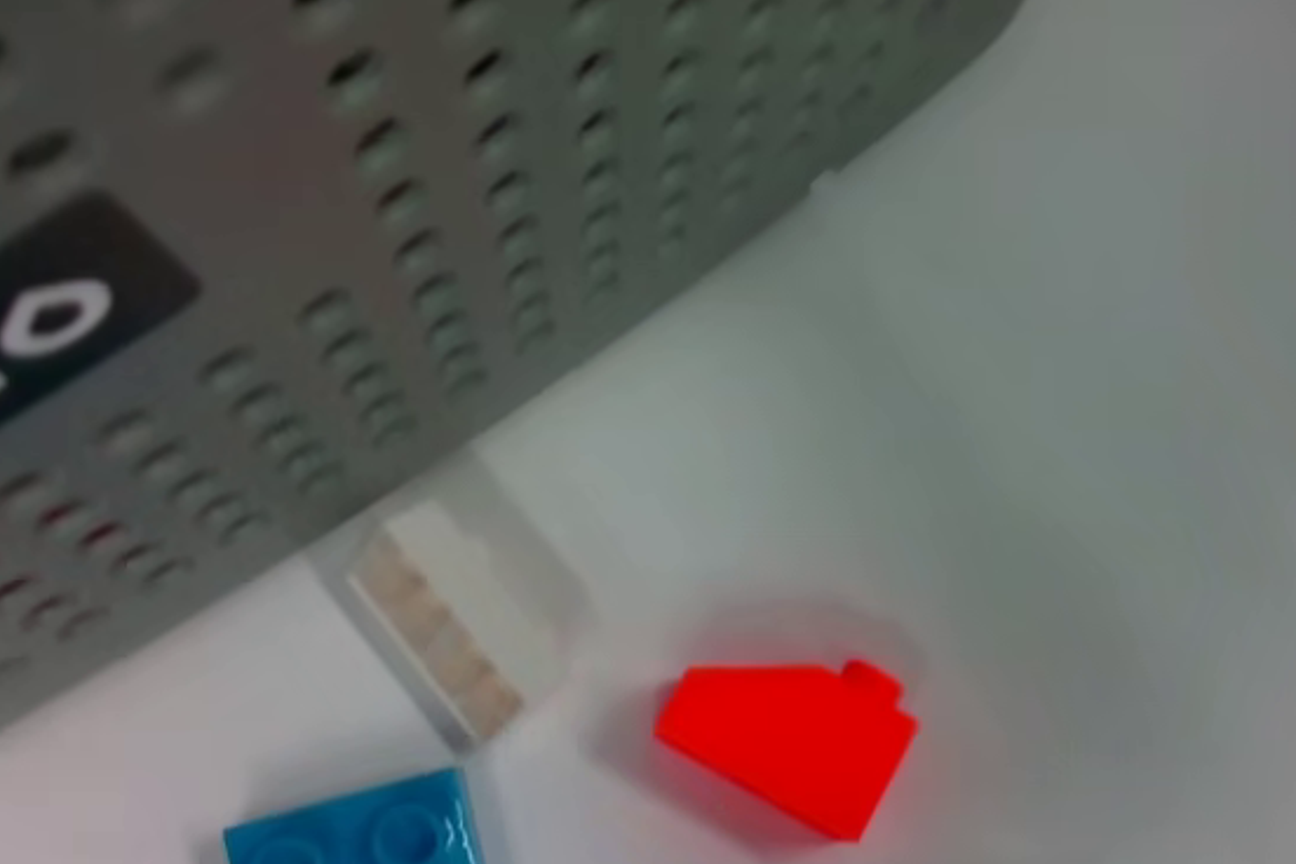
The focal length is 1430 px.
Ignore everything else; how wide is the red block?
approximately 1.9 cm

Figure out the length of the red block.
approximately 2.9 cm

